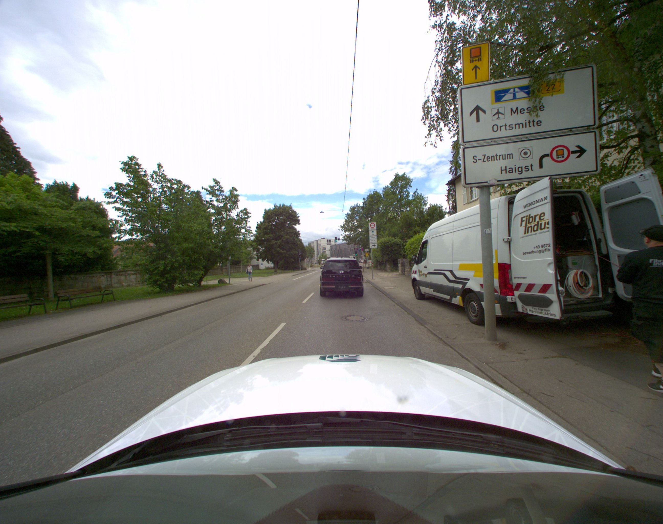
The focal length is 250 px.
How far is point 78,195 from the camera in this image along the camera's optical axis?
16.2 metres

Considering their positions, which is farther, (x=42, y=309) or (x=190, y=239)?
(x=190, y=239)

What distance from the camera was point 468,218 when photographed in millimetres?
5526

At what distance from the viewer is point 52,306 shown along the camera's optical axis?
11.0m

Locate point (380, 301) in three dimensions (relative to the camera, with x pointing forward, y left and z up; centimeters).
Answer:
(935, -166, -150)

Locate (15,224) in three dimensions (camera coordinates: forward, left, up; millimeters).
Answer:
(10298, 13308, 1463)

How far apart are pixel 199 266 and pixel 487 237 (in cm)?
1594

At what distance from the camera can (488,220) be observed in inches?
188

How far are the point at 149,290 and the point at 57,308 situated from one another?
251 inches

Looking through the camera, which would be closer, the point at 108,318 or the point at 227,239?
the point at 108,318

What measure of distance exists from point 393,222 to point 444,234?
34.4 meters

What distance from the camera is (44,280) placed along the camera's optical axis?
13904 millimetres

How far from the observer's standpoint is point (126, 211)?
46.7 ft

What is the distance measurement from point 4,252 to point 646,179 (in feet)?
71.6

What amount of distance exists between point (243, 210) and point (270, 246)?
28.4 metres

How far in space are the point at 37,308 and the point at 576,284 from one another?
18.1 m

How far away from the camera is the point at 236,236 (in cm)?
1768

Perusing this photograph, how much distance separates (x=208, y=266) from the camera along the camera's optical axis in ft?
56.7

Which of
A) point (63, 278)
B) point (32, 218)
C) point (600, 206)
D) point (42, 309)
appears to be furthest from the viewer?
point (63, 278)

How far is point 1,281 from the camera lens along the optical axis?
12048mm

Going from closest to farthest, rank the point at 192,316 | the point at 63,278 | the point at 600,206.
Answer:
the point at 600,206 → the point at 192,316 → the point at 63,278

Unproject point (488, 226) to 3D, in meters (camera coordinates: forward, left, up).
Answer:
(4.77, -2.93, 0.65)

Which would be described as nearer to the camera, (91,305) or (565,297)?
(565,297)
